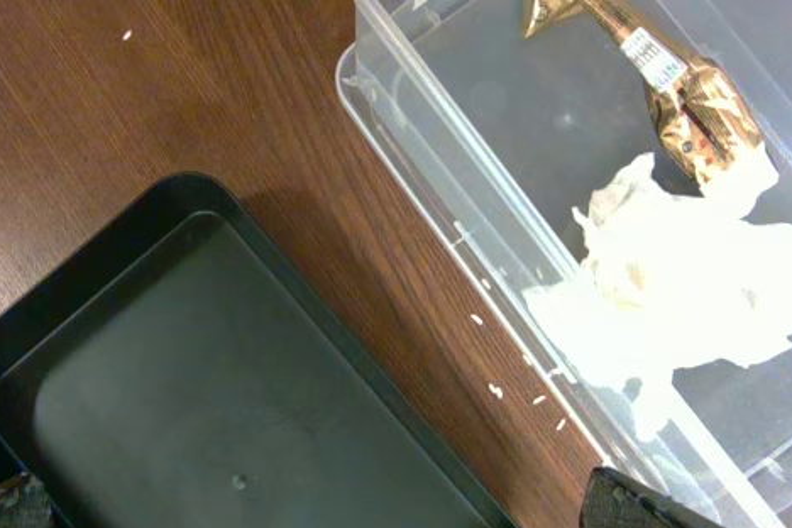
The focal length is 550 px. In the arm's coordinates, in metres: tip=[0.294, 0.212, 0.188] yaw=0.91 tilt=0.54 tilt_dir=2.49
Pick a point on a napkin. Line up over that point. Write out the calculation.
Napkin: at (701, 297)
Where the gripper would land: (321, 400)
Gap right in the image ~ 0.185 m
Gap up in the image ~ 0.054 m
Image right, in the arm's axes = (cos(yaw), sin(yaw)) = (cos(0.91), sin(0.91)) = (0.614, 0.790)
Image up, in the arm's axes = (-sin(yaw), cos(yaw)) = (-0.790, 0.614)
Move = gap right * image right + gap up * image up = 0.185 * (0.614, 0.790) + 0.054 * (-0.790, 0.614) = (0.071, 0.179) m
Target = tip + move = (0.294, 0.212) + (0.071, 0.179) = (0.365, 0.391) m
Distance to move = sqrt(0.071**2 + 0.179**2) = 0.193 m
Lined up before moving (within 0.02 m)? 0.193 >= 0.02, so no
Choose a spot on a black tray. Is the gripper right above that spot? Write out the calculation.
Black tray: at (236, 457)
Where the gripper would land: (321, 400)
Gap right in the image ~ -0.045 m
Gap up in the image ~ -0.030 m
Image right, in the arm's axes = (cos(yaw), sin(yaw)) = (cos(0.91), sin(0.91)) = (0.614, 0.790)
Image up, in the arm's axes = (-sin(yaw), cos(yaw)) = (-0.790, 0.614)
Move = gap right * image right + gap up * image up = -0.045 * (0.614, 0.790) + (-0.030) * (-0.790, 0.614) = (-0.004, -0.054) m
Target = tip + move = (0.294, 0.212) + (-0.004, -0.054) = (0.290, 0.158) m
Distance to move = sqrt((-0.004)**2 + (-0.054)**2) = 0.054 m
Lined up (within 0.02 m)? 0.054 >= 0.02, so no
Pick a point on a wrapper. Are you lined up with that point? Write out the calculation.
Wrapper: at (659, 85)
Where the gripper would land: (321, 400)
Gap right in the image ~ 0.164 m
Gap up in the image ~ 0.156 m
Image right, in the arm's axes = (cos(yaw), sin(yaw)) = (cos(0.91), sin(0.91)) = (0.614, 0.790)
Image up, in the arm's axes = (-sin(yaw), cos(yaw)) = (-0.790, 0.614)
Move = gap right * image right + gap up * image up = 0.164 * (0.614, 0.790) + 0.156 * (-0.790, 0.614) = (-0.023, 0.225) m
Target = tip + move = (0.294, 0.212) + (-0.023, 0.225) = (0.271, 0.437) m
Distance to move = sqrt((-0.023)**2 + 0.225**2) = 0.226 m
Lined up (within 0.02 m)? 0.226 >= 0.02, so no
